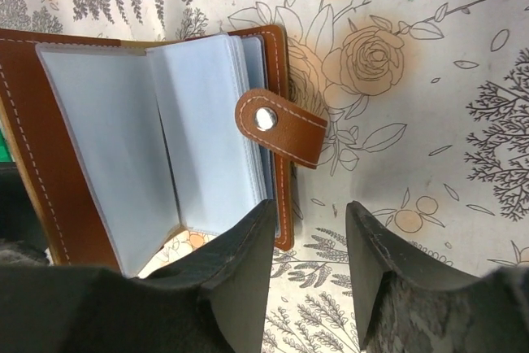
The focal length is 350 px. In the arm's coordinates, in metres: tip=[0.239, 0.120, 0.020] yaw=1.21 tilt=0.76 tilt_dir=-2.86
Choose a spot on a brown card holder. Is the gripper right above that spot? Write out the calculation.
Brown card holder: pixel (39, 141)
Spot straight below the gripper: (328, 196)
Gap right in the image ≈ -0.072 m
Gap up in the image ≈ 0.035 m
Image right, in the arm's axes = (cos(yaw), sin(yaw)) = (cos(1.21), sin(1.21)) = (0.353, 0.936)
Image up, in the arm's axes = (-sin(yaw), cos(yaw)) = (-0.936, 0.353)
Move = gap right * image right + gap up * image up = -0.072 * (0.353, 0.936) + 0.035 * (-0.936, 0.353) = (-0.058, -0.055) m
New position = tip + move = (0.239, 0.120) + (-0.058, -0.055) = (0.181, 0.065) m
Length of the move = sqrt((-0.058)^2 + (-0.055)^2) = 0.080 m
Lined up (within 0.02 m)? 0.080 >= 0.02, so no
